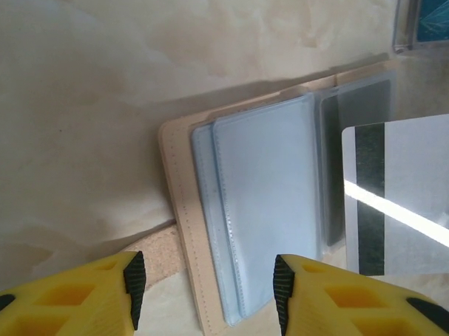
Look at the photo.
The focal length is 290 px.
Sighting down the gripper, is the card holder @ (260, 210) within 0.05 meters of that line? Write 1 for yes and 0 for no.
1
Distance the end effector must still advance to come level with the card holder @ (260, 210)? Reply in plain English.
In the gripper's forward direction, the gap from the tips to the card holder @ (260, 210) measures 1.6 inches.
